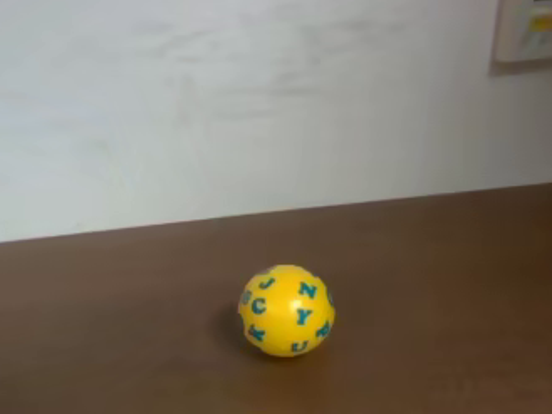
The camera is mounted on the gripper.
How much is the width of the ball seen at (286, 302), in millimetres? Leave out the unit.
61
